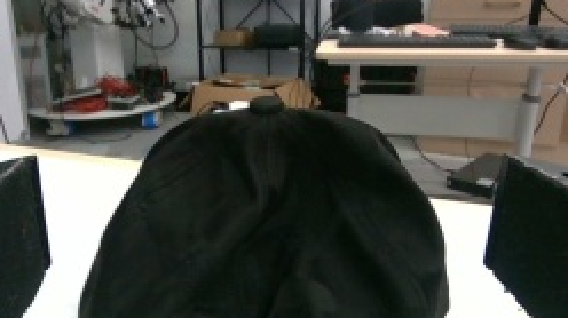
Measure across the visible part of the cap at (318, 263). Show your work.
Physical size: about 16.7 cm
Endpoints: (95, 263), (445, 263)
Size in pixels = 445 - 95 = 350 px
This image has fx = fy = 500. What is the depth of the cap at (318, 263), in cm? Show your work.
Depth = focal length * physical size / size in pixels = 500 * 16.7 / 350 = 23.9 cm
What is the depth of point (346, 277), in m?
0.24
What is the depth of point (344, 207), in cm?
25.3
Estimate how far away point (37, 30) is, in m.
3.22
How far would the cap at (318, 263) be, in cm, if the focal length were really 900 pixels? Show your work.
Depth = focal length * physical size / size in pixels = 900 * 16.7 / 350 = 42.9 cm
